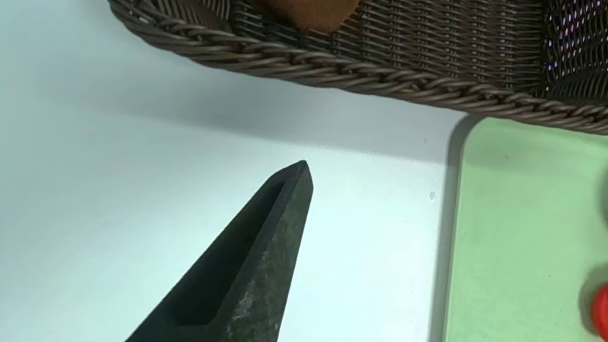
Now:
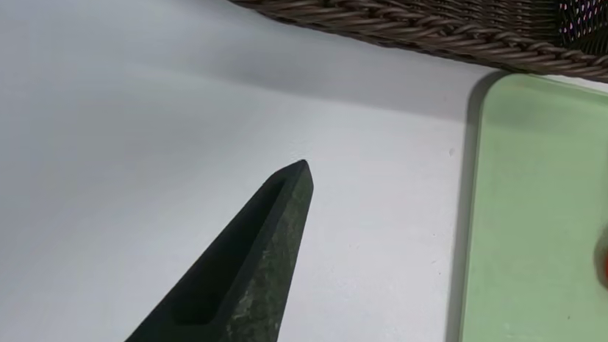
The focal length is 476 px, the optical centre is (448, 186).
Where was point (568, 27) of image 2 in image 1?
[553, 65]
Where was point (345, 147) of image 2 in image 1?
[321, 193]
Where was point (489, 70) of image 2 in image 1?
[469, 113]
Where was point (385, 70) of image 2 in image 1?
[363, 112]
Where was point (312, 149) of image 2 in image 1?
hidden
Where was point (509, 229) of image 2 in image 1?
[490, 274]
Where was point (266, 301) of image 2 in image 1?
on the gripper
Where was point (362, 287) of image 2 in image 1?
[337, 338]
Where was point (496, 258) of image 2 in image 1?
[477, 305]
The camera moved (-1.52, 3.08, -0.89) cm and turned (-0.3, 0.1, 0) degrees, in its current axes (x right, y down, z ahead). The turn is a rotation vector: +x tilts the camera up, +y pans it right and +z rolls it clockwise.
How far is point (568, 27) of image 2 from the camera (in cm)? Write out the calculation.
In image 1: (553, 65)
Lens distortion: small
Without the rotation = (553, 65) rotated by (0.3, -0.1, 0) degrees = (552, 62)
Shift in y = 62 − 27 = 35 px
Pixels from centre = 62 − 186 = -124 px
Depth = (focal length × move down − pixels from centre × move ahead) / shift = (476 × 3.08 − (-124) × (-0.89)) / 35 = (1466.08 − 110.36) / 35 = 1355.72 / 35 = 38.7 cm
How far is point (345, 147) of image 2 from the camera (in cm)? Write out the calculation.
In image 1: (321, 193)
Lens distortion: small
Without the rotation = (321, 193) rotated by (0.3, -0.1, 0) degrees = (320, 191)
Shift in y = 191 − 147 = 44 px
Pixels from centre = 191 − 186 = 5 px
Depth = (focal length × move down − pixels from centre × move ahead) / shift = (476 × 3.08 − 5 × (-0.89)) / 44 = (1466.08 − (-4.45)) / 44 = 1470.53 / 44 = 33.4 cm
